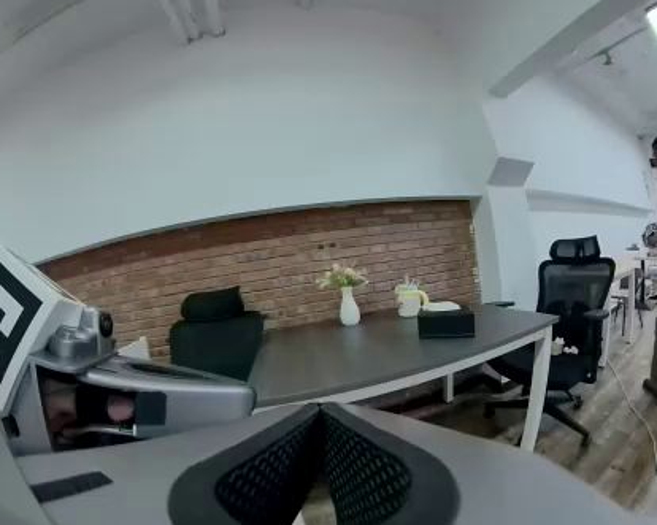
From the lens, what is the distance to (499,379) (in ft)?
4.539

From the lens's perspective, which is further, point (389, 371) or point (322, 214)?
point (322, 214)

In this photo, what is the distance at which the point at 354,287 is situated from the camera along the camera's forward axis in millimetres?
1424

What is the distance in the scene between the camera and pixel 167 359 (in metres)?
1.174

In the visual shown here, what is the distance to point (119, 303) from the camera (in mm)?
1138

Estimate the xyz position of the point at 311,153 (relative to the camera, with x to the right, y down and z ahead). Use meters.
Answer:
(-0.090, -0.603, 1.271)

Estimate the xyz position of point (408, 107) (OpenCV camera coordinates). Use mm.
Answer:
(523, -1032, 1416)

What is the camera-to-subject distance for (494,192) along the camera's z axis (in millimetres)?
1457

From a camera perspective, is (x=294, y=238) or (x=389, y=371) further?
(x=294, y=238)

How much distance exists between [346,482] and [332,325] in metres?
1.171

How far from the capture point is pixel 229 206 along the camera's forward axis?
3.856 ft

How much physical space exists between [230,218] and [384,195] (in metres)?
0.863

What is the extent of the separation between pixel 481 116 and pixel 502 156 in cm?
31.0

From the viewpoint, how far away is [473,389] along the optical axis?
1502 millimetres

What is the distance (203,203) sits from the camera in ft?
3.775

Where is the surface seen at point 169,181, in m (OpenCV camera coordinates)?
(-0.842, -0.446, 1.120)

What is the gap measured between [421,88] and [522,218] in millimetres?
1181

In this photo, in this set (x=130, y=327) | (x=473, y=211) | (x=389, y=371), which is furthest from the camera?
(x=473, y=211)

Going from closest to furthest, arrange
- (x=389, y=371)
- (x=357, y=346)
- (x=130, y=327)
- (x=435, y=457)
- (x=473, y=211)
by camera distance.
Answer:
(x=435, y=457), (x=389, y=371), (x=357, y=346), (x=130, y=327), (x=473, y=211)

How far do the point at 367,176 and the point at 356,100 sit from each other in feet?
1.683

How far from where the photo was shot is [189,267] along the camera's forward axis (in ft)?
4.079

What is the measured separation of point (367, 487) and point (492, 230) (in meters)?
1.796

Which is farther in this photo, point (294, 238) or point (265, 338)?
point (294, 238)
